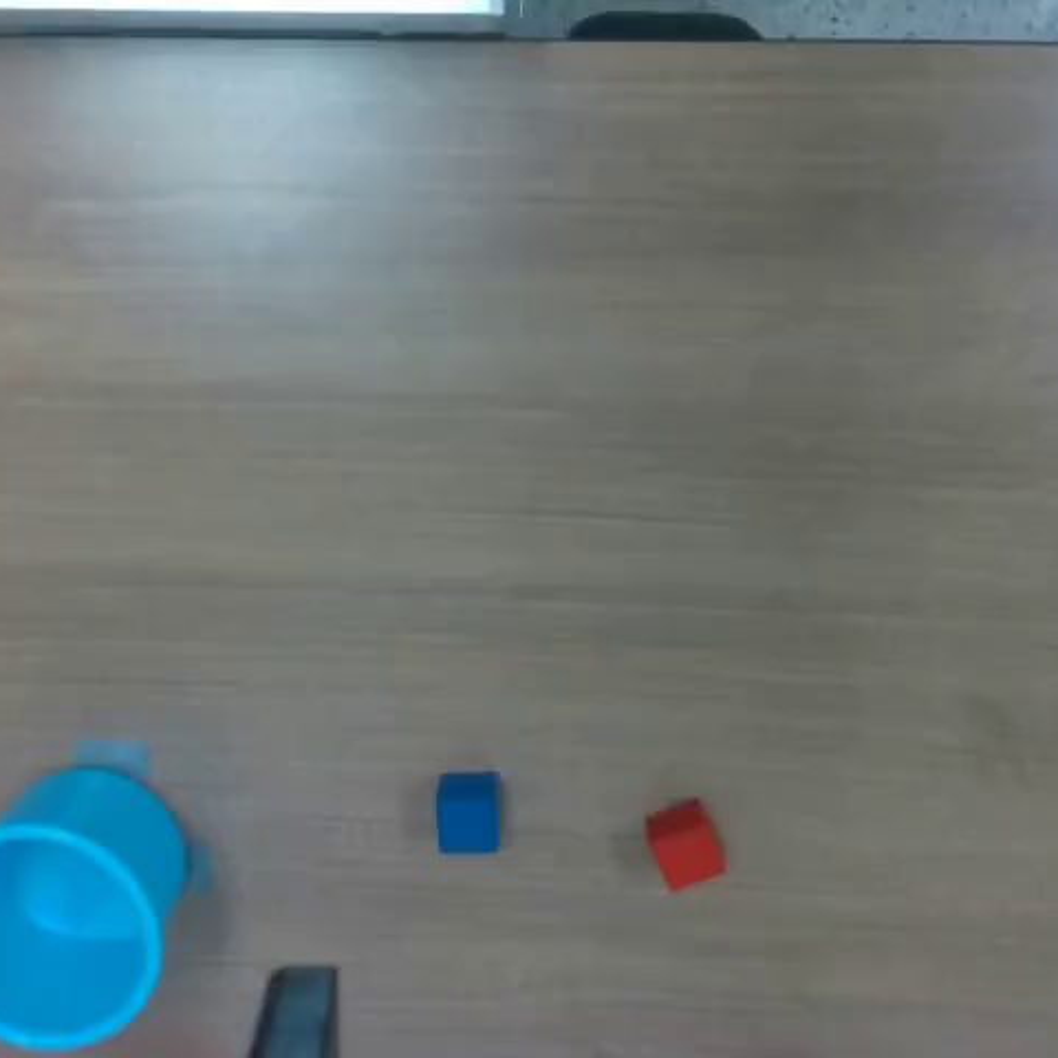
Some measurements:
(1) Planning a pinch grasp on the red cube near x=684, y=843: how wide is it?
Solution: 3 cm.
(2) What is the distance between the blue cube near x=468, y=814 and the blue cup near x=47, y=913, measured point to point?
A) 20 cm B) 40 cm
Solution: A
(3) What distance is the red cube near x=684, y=843 from the camera at?
A) 56 cm B) 32 cm C) 11 cm D) 19 cm
Solution: A
